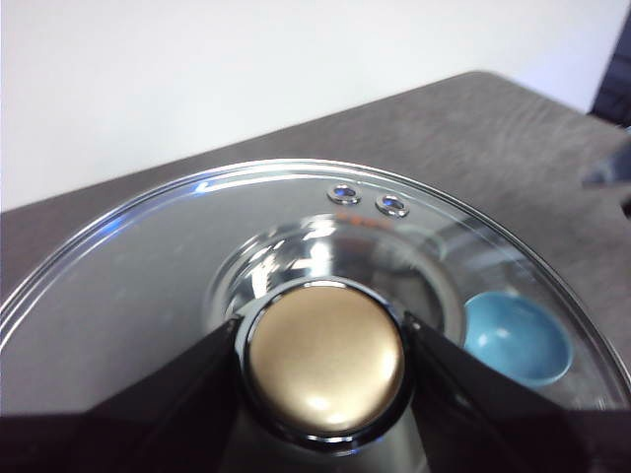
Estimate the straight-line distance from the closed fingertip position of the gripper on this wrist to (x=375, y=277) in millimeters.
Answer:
77

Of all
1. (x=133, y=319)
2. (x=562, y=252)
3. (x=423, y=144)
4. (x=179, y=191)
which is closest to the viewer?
(x=133, y=319)

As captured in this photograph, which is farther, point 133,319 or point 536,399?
point 133,319

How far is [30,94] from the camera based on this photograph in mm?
644

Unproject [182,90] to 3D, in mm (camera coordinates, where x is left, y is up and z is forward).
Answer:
(238, 250, 763)

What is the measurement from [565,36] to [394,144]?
74.0 centimetres

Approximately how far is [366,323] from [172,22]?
0.725 meters

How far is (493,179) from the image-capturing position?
2.556 ft

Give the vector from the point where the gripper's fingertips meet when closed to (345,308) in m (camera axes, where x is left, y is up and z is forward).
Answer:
(-0.006, 0.010, -0.026)

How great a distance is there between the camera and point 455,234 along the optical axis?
22.0cm

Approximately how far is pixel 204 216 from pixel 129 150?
65.5cm

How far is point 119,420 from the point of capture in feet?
0.238

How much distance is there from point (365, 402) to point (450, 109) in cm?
96.8

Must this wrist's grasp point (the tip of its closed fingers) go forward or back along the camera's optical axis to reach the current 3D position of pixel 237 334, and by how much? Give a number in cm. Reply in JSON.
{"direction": "back", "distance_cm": 1.9}

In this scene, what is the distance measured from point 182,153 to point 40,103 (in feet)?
0.772

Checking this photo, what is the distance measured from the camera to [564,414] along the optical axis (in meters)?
0.057

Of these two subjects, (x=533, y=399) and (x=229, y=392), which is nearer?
(x=533, y=399)

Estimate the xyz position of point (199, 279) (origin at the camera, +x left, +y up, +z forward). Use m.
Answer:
(0.049, -0.017, 0.180)

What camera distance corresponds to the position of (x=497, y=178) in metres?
0.781

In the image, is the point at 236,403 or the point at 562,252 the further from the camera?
the point at 562,252

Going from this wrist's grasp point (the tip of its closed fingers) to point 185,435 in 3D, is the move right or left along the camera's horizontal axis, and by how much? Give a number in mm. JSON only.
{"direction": "left", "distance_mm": 26}

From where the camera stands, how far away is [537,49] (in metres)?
1.203

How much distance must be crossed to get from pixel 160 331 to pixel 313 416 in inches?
3.59

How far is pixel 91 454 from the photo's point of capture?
5.6 centimetres

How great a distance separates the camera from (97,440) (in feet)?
0.190

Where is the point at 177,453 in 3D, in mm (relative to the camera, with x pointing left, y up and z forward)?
(26, -40, 82)

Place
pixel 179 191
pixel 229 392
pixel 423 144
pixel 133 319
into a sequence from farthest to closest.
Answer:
pixel 423 144 > pixel 179 191 > pixel 133 319 > pixel 229 392
